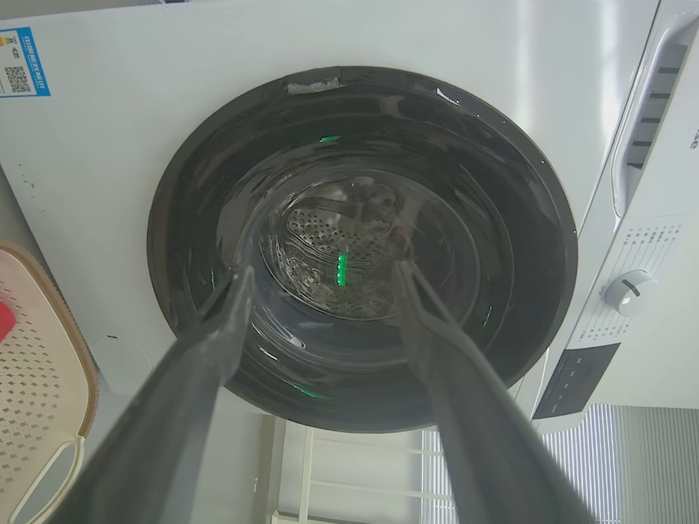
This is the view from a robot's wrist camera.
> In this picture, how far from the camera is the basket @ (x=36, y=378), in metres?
0.441
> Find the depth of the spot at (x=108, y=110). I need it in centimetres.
38.7
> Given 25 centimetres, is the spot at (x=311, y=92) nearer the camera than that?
No.
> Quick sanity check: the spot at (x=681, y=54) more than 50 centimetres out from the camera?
No.
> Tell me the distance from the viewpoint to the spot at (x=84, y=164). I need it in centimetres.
42.3
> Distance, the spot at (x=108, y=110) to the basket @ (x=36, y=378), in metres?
0.361
